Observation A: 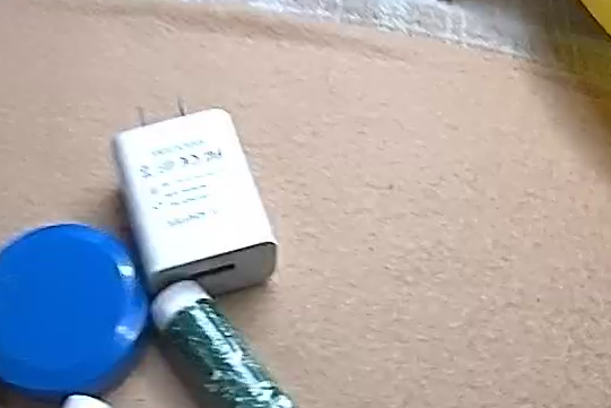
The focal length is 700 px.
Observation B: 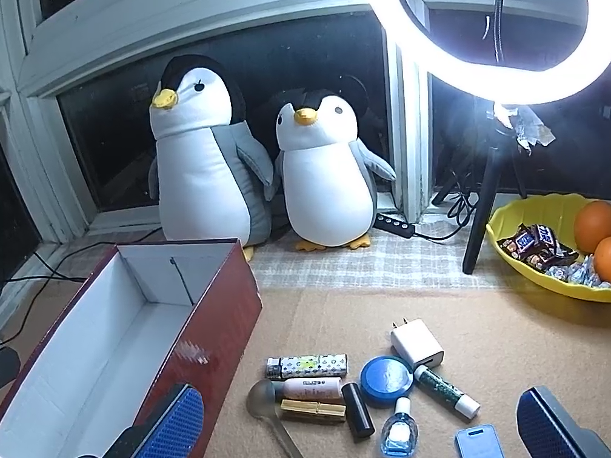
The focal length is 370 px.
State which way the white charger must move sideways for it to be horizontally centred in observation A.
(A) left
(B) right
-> (B)
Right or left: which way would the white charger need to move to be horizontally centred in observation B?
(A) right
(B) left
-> (B)
